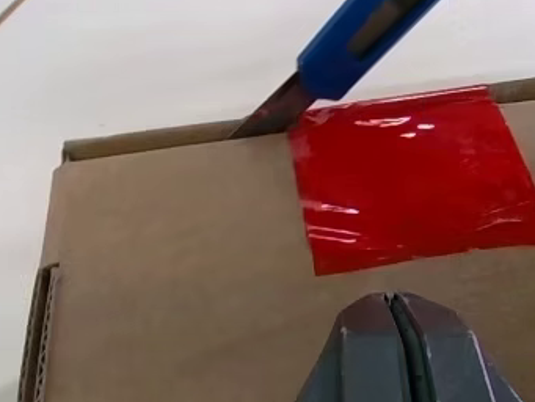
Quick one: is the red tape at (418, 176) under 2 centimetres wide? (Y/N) N
